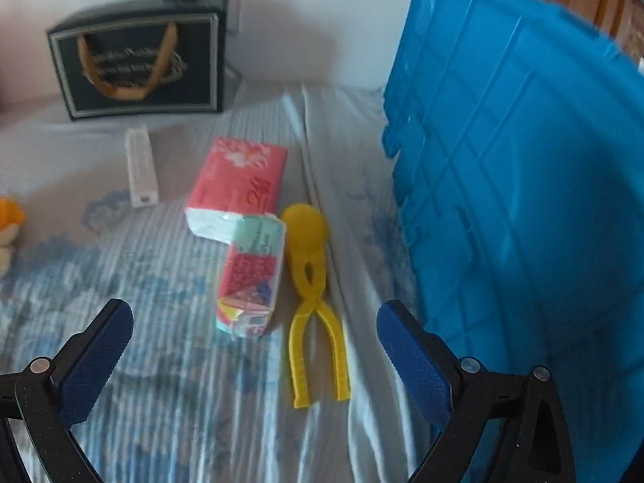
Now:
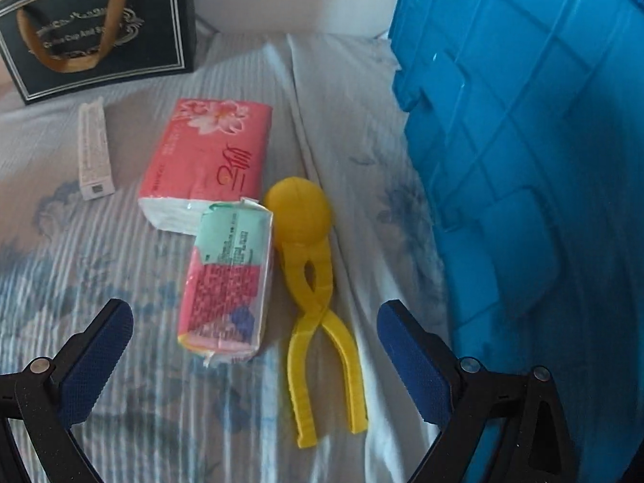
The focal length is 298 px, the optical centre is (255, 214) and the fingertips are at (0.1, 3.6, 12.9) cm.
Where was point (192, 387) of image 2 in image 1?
[214, 355]
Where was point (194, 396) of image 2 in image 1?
[214, 362]
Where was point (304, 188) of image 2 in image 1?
[308, 212]
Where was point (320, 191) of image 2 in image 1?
[320, 215]
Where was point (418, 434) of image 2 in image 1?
[392, 404]
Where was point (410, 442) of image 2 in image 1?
[385, 411]
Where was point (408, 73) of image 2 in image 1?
[392, 128]
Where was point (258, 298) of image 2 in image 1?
[275, 277]
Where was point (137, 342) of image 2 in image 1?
[171, 319]
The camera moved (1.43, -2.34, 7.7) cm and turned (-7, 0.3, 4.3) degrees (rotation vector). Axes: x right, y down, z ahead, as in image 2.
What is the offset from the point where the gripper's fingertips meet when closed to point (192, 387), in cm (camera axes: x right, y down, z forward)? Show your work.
Match in image 1: (214, 355)
Lens distortion: too large to triangulate
Depth ~ 18.0 cm
Right of the camera ~ -4.4 cm
Down from the camera ~ 12.1 cm
Offset = (right, down, depth) - fingertips = (-4.4, 12.1, 18.0) - (0.1, 3.6, 12.9) = (-4.5, 8.5, 5.1) cm
Would the fingertips close on that exact spot? no
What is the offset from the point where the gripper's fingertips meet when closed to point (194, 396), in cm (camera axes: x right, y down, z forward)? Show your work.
Match in image 1: (214, 362)
Lens distortion: too large to triangulate
Depth ~ 17.7 cm
Right of the camera ~ -4.3 cm
Down from the camera ~ 12.7 cm
Offset = (right, down, depth) - fingertips = (-4.3, 12.7, 17.7) - (0.1, 3.6, 12.9) = (-4.4, 9.1, 4.8) cm
Would the fingertips close on that exact spot? no
